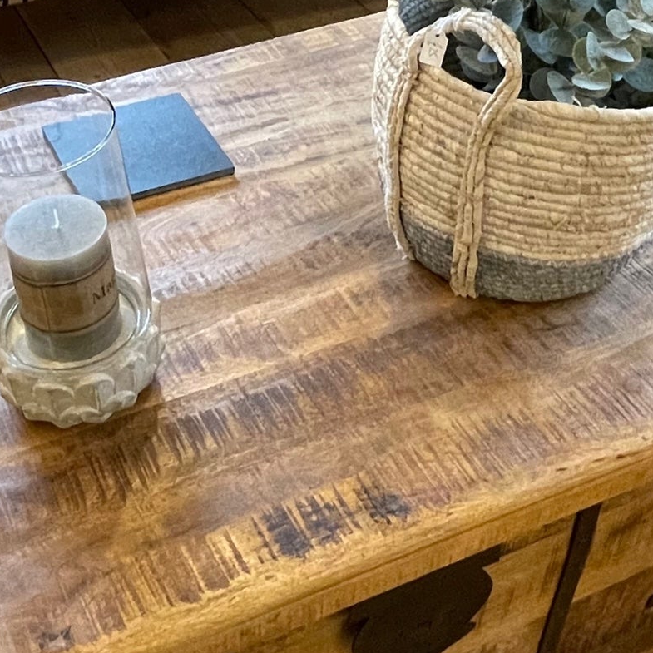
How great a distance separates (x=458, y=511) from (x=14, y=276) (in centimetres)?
35

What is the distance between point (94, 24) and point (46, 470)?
162 cm

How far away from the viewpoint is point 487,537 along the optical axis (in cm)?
78

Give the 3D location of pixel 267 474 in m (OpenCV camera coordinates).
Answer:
(-0.04, 0.10, 0.78)

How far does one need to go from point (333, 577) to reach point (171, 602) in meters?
0.11

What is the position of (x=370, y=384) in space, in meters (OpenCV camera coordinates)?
(0.03, 0.04, 0.85)

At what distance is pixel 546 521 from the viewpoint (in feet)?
2.62

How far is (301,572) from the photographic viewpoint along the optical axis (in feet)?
2.35

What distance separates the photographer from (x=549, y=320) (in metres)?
0.92

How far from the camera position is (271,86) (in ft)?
3.87

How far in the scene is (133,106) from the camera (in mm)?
1142

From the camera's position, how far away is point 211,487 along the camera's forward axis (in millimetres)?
764

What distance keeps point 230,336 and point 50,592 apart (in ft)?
0.90

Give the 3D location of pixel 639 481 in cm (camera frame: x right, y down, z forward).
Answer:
(23, 11, 83)

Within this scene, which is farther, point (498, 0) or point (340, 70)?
point (340, 70)

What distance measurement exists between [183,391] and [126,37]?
1489mm

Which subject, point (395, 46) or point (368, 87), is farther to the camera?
point (368, 87)

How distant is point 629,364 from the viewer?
88cm

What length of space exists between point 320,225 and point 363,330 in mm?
147

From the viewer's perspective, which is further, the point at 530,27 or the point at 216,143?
the point at 216,143

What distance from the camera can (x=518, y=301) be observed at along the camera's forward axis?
93 cm
